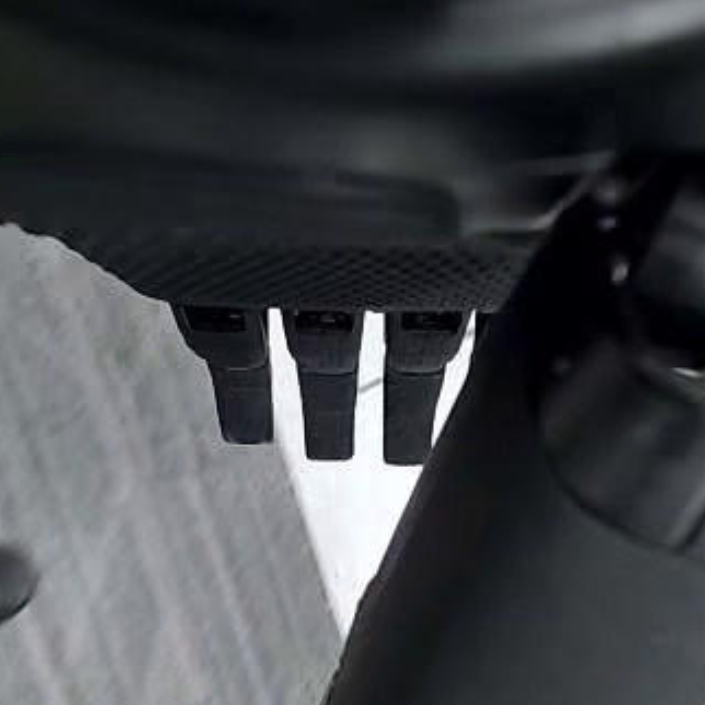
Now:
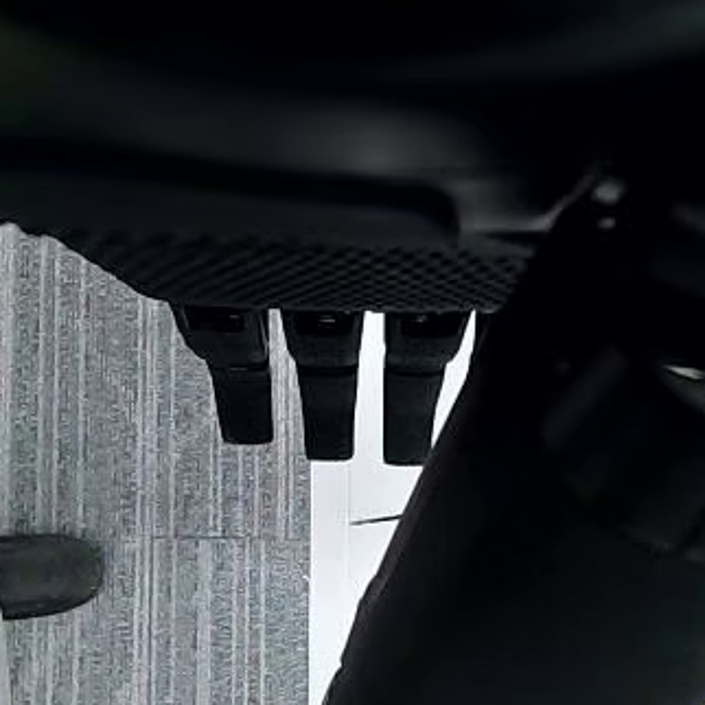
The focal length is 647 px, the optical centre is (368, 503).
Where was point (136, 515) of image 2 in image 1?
[112, 471]
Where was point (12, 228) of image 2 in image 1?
out of view
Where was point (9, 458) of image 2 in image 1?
out of view
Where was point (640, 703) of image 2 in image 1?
on the gripper
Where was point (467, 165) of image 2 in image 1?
on the gripper
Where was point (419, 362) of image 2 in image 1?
on the gripper
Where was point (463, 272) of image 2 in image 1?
on the gripper
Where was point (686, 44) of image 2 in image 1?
on the gripper
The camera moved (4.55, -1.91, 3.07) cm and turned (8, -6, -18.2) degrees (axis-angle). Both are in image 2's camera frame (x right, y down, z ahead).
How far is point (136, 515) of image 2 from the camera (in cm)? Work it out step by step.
In image 1: (112, 471)
Lens distortion: small
With the camera's turn undone = (112, 471) rotated by (-8, 6, 18.2) degrees = (195, 495)
Shift in x = 195 - 136 = 59 px
Pixels from centre = 195 - 368 = -173 px
Depth = (focal length × move right - pixels from centre × move ahead) / shift = (647 × 4.55 - (-173) × 3.07) / 59 = (2943.85 - (-531.11)) / 59 = 3474.96 / 59 = 58.9 cm
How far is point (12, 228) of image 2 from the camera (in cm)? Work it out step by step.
In image 1: out of view, so can't triangulate
Depth ≈ 56.3 cm
